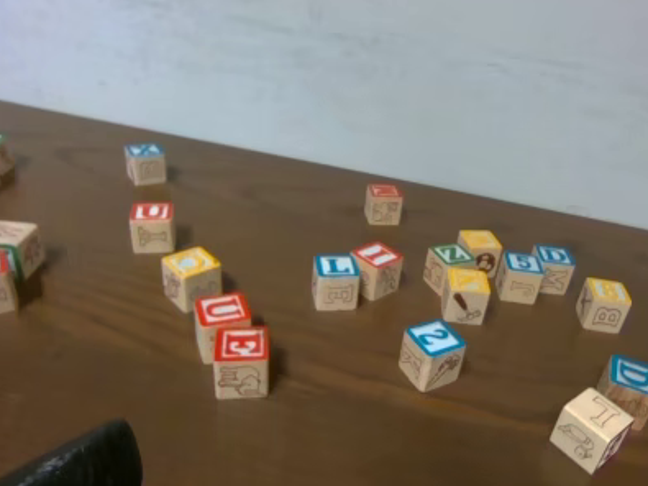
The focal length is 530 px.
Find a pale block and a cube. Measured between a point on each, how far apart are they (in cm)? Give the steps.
Pale block: pixel (602, 302), depth: about 41.2 cm
Cube: pixel (191, 270), depth: about 36.0 cm
Offset across the image: about 29.9 cm
Depth offset = 41.2 - 36.0 = 5.2 cm
Straight-line distance = sqrt(offset across the image^2 + depth offset^2) = sqrt(29.9^2 + 5.2^2) = 30.3 cm
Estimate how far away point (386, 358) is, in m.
0.362
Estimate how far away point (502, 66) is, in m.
0.544
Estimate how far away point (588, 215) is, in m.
0.609
